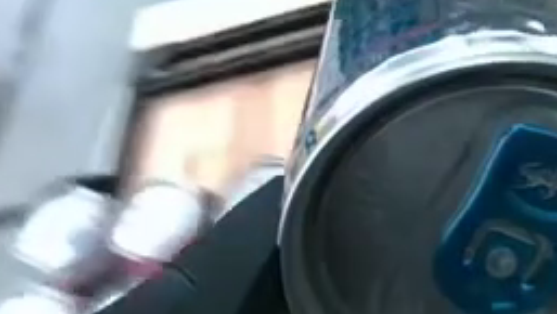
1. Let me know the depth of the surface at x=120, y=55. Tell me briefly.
Roughly 2.55 meters.
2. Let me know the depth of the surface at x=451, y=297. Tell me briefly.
Roughly 0.08 meters.
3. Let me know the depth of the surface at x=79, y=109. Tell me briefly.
Roughly 2.44 meters.
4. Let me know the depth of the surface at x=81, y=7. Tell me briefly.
Roughly 2.85 meters.
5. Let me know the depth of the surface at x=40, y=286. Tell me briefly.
Roughly 0.42 meters.
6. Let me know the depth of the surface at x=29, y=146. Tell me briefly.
Roughly 2.42 meters.
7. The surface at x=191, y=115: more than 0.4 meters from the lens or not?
yes
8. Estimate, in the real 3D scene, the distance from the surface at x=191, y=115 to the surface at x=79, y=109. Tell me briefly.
My estimate is 1.66 meters.
